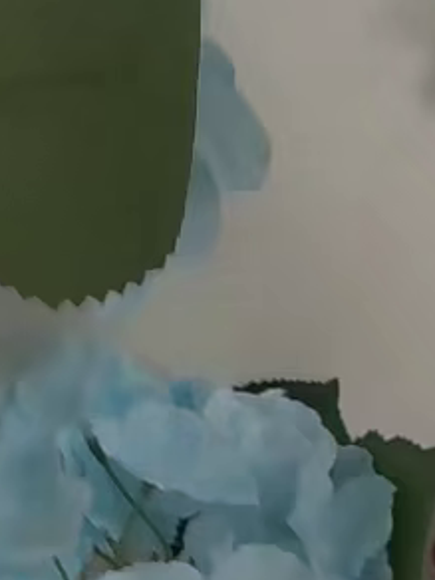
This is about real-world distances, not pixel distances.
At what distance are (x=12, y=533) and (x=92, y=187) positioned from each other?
0.11m

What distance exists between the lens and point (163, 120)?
0.14 m

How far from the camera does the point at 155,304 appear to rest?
0.956ft

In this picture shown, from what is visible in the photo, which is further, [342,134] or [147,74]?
[342,134]

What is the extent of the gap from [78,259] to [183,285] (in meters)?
0.14

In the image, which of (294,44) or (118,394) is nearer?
(118,394)

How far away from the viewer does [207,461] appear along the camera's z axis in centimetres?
22.7

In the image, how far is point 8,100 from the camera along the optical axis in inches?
6.05

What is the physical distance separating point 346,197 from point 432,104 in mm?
72

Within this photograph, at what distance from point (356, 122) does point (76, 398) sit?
18.6 cm

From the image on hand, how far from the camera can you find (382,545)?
0.711ft

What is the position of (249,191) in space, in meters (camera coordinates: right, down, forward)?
(0.012, -0.038, 0.317)

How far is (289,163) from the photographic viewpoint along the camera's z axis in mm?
329

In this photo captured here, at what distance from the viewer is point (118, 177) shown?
149 mm

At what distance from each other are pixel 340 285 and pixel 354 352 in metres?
0.03

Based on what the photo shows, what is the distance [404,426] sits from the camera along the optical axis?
0.37 metres

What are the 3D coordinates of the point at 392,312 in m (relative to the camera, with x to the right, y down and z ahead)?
(0.081, 0.011, 0.366)

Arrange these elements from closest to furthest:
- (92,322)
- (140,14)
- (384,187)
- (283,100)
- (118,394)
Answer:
1. (140,14)
2. (118,394)
3. (92,322)
4. (283,100)
5. (384,187)

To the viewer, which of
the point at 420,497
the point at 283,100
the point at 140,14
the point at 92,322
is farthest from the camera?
the point at 283,100

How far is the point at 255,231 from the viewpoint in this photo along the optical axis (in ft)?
1.04

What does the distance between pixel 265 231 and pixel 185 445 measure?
120 mm

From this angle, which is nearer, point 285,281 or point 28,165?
point 28,165

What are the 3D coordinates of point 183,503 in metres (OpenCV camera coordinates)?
(-0.010, 0.064, 0.227)
